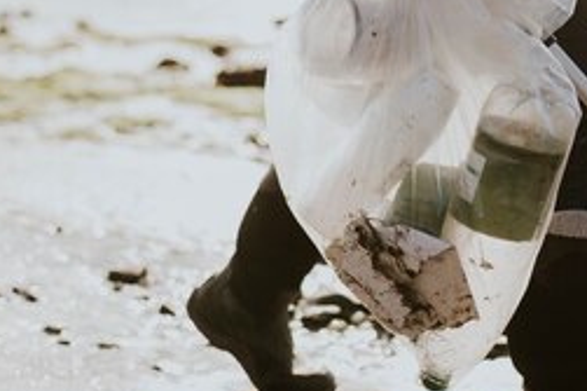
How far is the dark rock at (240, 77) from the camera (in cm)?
911.7
